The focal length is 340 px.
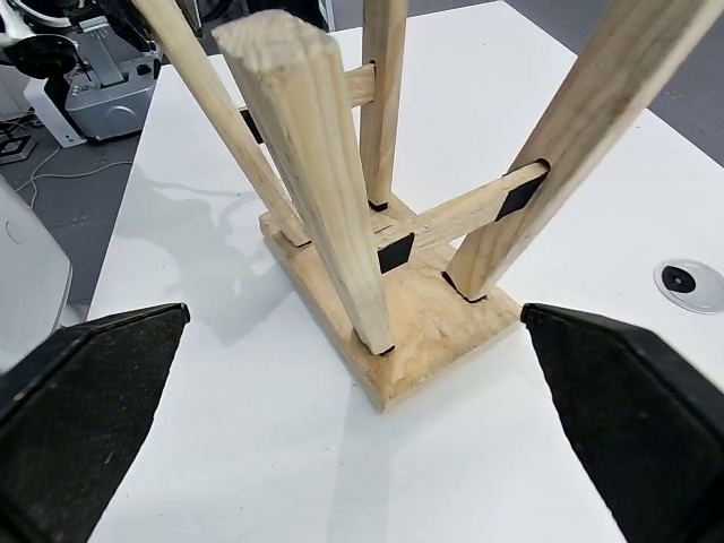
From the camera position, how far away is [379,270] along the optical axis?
15.3cm

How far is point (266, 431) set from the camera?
0.859 feet

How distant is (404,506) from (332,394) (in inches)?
3.59

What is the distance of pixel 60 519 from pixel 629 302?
365 mm

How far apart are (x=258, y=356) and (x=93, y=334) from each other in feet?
0.764

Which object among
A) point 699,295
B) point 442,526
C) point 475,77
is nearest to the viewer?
point 442,526

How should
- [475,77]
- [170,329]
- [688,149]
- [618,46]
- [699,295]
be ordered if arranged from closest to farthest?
[170,329] → [618,46] → [699,295] → [688,149] → [475,77]

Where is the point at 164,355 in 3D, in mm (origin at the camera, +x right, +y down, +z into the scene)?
(-50, 16, 89)

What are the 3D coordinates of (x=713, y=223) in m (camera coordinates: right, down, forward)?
(0.337, -0.067, 0.322)

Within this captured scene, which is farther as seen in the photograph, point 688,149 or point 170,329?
point 688,149

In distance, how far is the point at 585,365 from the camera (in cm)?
7.3

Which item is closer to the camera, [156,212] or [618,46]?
[618,46]

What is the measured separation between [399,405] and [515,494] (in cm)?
9.3

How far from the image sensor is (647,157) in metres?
0.381

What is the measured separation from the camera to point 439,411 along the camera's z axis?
0.850 ft

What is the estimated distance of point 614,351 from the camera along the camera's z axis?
2.56 inches

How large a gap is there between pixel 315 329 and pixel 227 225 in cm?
17.7

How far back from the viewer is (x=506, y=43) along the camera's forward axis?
56.0cm

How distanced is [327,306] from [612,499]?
0.736ft

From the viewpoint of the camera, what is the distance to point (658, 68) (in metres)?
0.109

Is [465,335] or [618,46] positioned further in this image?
[465,335]

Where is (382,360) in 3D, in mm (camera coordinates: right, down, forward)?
(18, 49, 250)

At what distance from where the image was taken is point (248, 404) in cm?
27.4
